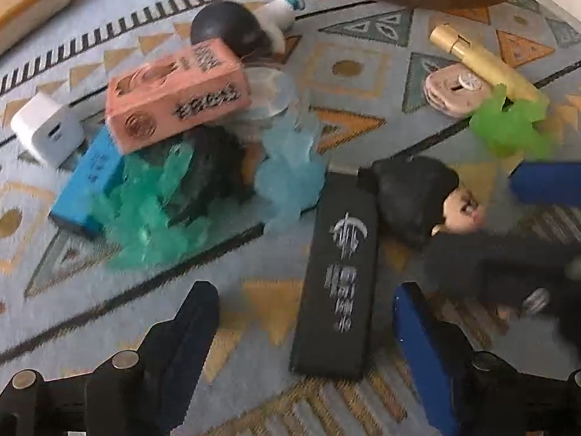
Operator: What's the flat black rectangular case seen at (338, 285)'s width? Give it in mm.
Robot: Roughly 24 mm.
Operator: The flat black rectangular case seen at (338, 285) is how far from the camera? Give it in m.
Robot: The depth is 0.116 m.
